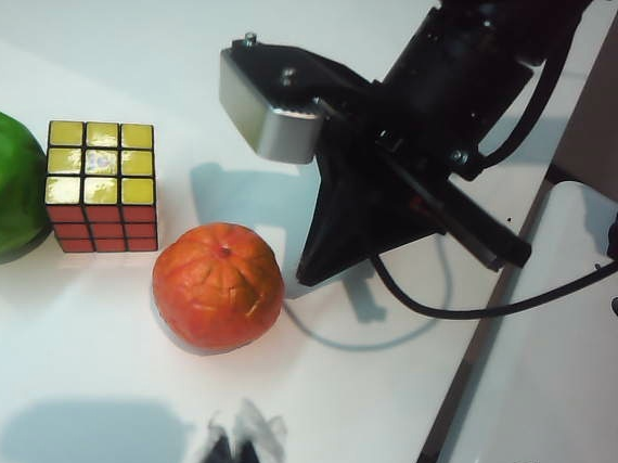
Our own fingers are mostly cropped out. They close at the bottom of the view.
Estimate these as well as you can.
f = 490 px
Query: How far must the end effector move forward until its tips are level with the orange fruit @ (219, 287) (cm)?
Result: 14.8
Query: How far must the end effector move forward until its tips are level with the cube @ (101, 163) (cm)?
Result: 20.1
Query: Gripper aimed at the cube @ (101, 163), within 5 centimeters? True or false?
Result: false
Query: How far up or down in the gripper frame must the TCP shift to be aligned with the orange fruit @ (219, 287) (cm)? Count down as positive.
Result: 5.4
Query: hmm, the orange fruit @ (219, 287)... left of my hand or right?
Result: left
